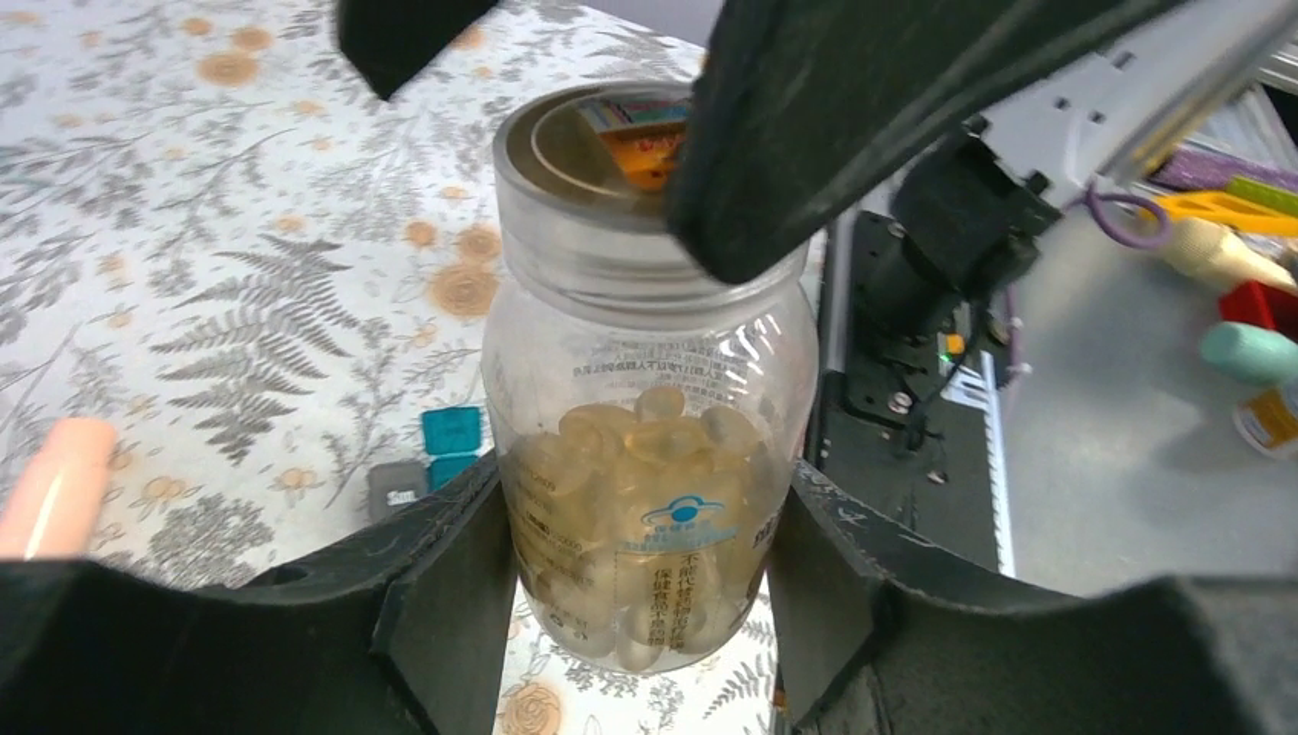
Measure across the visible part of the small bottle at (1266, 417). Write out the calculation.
Actual size ~ 4.8 cm
Edges: (1266, 391), (1266, 454)
Size in pixels = 454 - 391 = 63 px
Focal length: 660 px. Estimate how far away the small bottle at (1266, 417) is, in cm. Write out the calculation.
Distance from the camera = focal length * actual size / size in pixels = 660 * 4.8 / 63 = 50.3 cm
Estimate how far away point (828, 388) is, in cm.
44.4
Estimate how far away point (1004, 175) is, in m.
0.359
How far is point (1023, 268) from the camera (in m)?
0.374
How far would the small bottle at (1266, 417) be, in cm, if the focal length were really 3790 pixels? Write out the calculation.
Distance from the camera = focal length * actual size / size in pixels = 3790 * 4.8 / 63 = 288.8 cm
